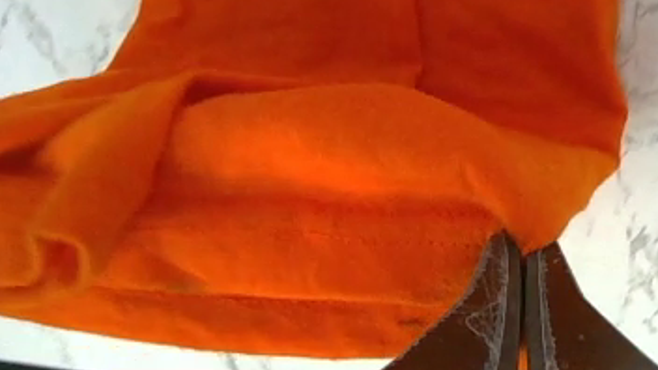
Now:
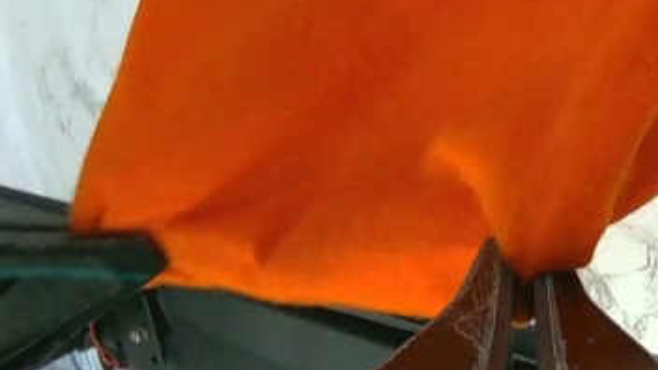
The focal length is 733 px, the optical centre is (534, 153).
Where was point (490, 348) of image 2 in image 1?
on the gripper
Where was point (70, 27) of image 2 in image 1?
out of view
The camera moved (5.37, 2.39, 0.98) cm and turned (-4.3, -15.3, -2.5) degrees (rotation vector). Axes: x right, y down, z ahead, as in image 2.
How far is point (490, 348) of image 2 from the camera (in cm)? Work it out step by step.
Same point in image 1: it moves with the camera, so can't triangulate
Depth by eye ≈ 8.9 cm
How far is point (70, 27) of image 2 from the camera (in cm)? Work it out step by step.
Same point in image 1: out of view, so can't triangulate
Depth by eye ≈ 41.6 cm
